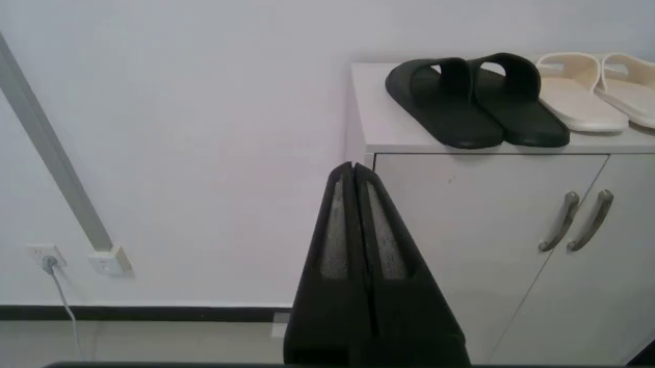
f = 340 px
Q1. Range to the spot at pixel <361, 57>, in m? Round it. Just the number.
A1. 0.48

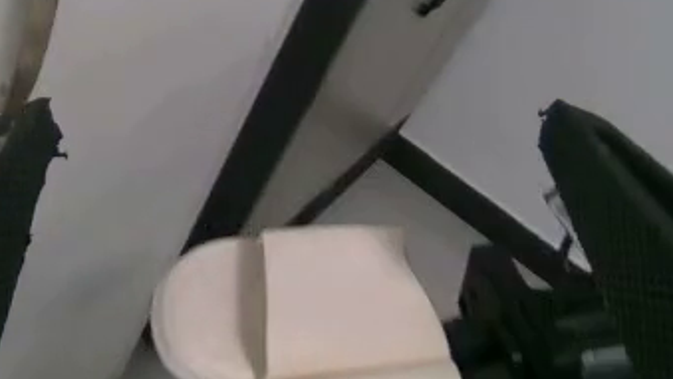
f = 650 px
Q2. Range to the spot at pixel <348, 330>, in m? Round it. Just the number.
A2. 0.32

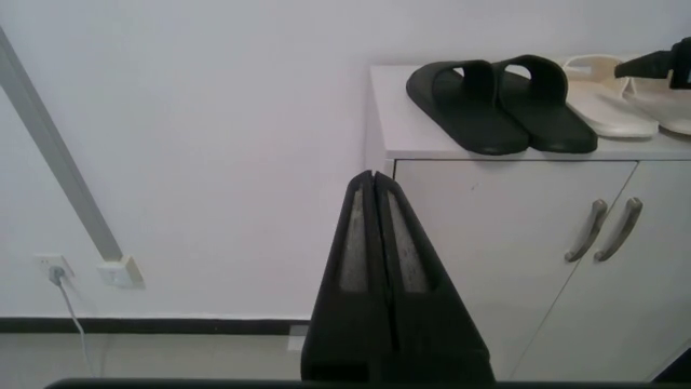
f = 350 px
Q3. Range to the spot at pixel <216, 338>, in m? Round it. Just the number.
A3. 0.81

